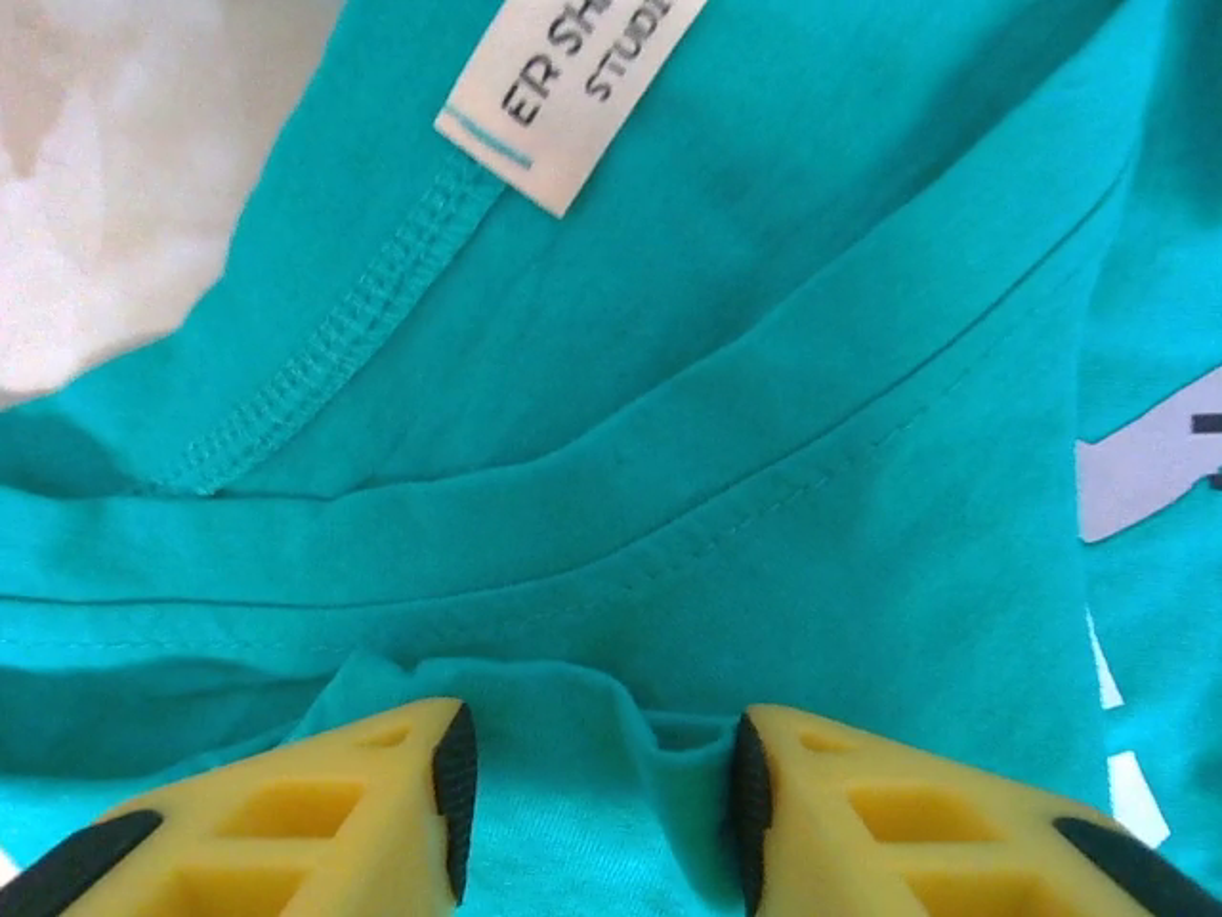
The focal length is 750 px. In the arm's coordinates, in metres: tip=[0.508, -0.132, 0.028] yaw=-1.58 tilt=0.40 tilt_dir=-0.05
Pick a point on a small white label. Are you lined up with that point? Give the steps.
Small white label: pixel (558, 75)
Spot straight below the gripper: (605, 739)
Error right in the picture: about -0.006 m
Error up in the picture: about 0.081 m
Picture right, in the arm's axes = (cos(yaw), sin(yaw)) = (cos(-1.58), sin(-1.58)) = (-0.009, -1.000)
Picture up, in the arm's axes = (-sin(yaw), cos(yaw)) = (1.000, -0.009)
Move = error right * picture right + error up * picture up = -0.006 * (-0.009, -1.000) + 0.081 * (1.000, -0.009) = (0.081, 0.005) m
Goal = tip + move = (0.508, -0.132) + (0.081, 0.005) = (0.589, -0.127) m
Distance to move = sqrt(0.081^2 + 0.005^2) = 0.081 m
Lined up (within 0.02 m)? 0.081 >= 0.02, so no
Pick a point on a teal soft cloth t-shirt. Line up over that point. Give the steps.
Teal soft cloth t-shirt: pixel (690, 449)
Spot straight below the gripper: (605, 739)
Error right in the picture: about 0.010 m
Error up in the picture: about 0.037 m
Picture right, in the arm's axes = (cos(yaw), sin(yaw)) = (cos(-1.58), sin(-1.58)) = (-0.009, -1.000)
Picture up, in the arm's axes = (-sin(yaw), cos(yaw)) = (1.000, -0.009)
Move = error right * picture right + error up * picture up = 0.010 * (-0.009, -1.000) + 0.037 * (1.000, -0.009) = (0.037, -0.010) m
Goal = tip + move = (0.508, -0.132) + (0.037, -0.010) = (0.545, -0.142) m
Distance to move = sqrt(0.037^2 + (-0.010)^2) = 0.038 m
Already lined up (within 0.02 m)? 0.038 >= 0.02, so no
